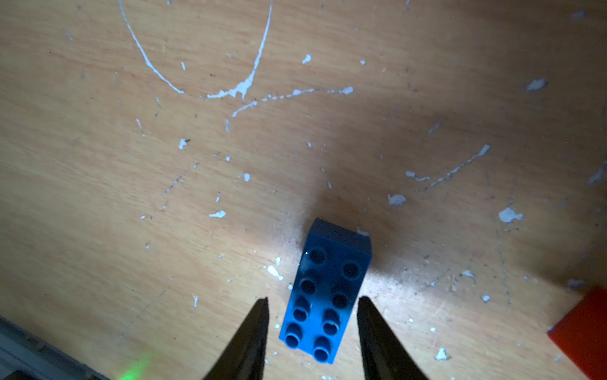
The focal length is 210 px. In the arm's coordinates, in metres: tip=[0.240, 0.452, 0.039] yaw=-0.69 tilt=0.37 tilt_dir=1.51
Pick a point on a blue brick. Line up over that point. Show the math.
Blue brick: pixel (328, 263)
Where the gripper would land: (312, 297)
Gap right in the picture ≈ 0.007 m
Gap up in the picture ≈ 0.017 m
Picture right, in the arm's axes = (cos(yaw), sin(yaw)) = (cos(-0.69), sin(-0.69)) = (0.771, -0.637)
Picture up, in the arm's axes = (-sin(yaw), cos(yaw)) = (0.637, 0.771)
Move = gap right * picture right + gap up * picture up = 0.007 * (0.771, -0.637) + 0.017 * (0.637, 0.771) = (0.016, 0.009) m
Target = tip + move = (0.240, 0.452) + (0.016, 0.009) = (0.256, 0.461) m
Distance to move = sqrt(0.016^2 + 0.009^2) = 0.018 m
Lined up to begin with (within 0.02 m)? 0.018 < 0.02, so yes
